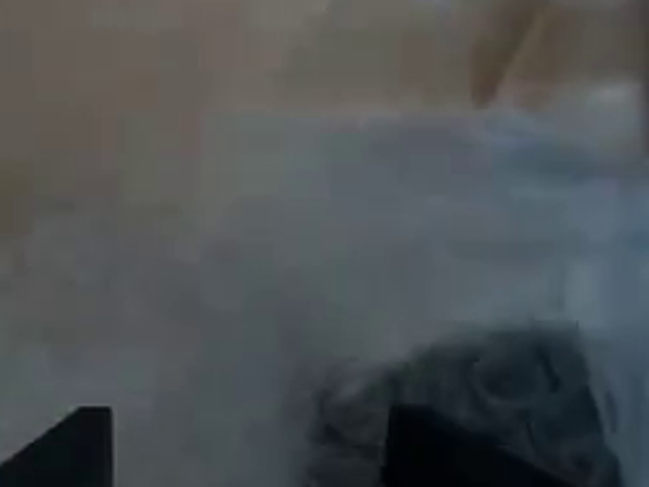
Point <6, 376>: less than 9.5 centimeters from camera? no
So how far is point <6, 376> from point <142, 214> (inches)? around 2.0 inches
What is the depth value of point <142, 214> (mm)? around 184 millimeters
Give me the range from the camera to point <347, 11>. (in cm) around 27.0 centimeters
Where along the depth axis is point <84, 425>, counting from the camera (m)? around 0.089 meters
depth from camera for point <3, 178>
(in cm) around 15.1 centimeters
